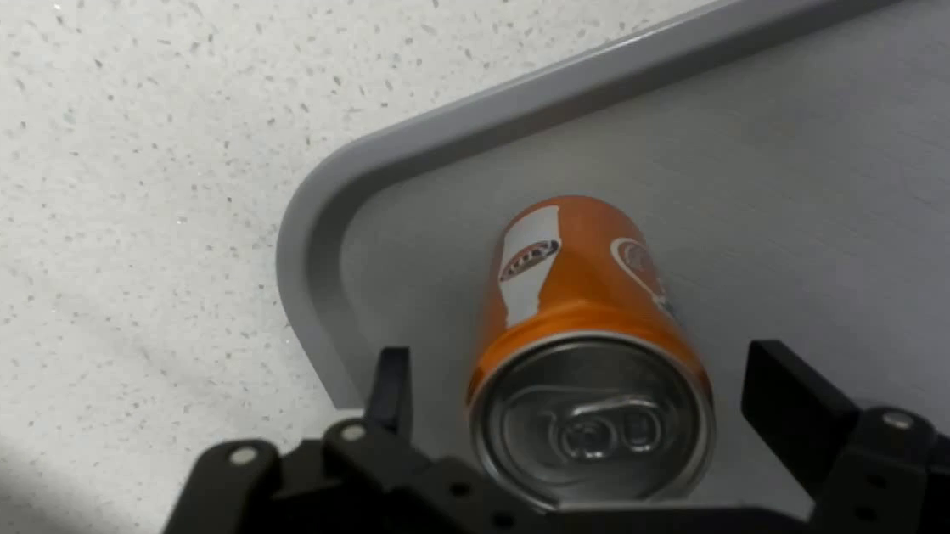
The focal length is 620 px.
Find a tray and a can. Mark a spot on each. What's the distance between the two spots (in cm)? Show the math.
Tray: at (793, 162), depth ≈ 20.7 cm
Can: at (589, 393), depth ≈ 13.4 cm
Offset in the image plane ≈ 10.6 cm
Depth offset = 20.7 - 13.4 = 7.3 cm
Straight-line distance = sqrt(offset in the image plane^2 + depth offset^2) = sqrt(10.6^2 + 7.3^2) = 12.9 cm
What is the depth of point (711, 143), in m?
0.21
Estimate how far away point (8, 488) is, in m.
0.32
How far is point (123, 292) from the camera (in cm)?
26.0
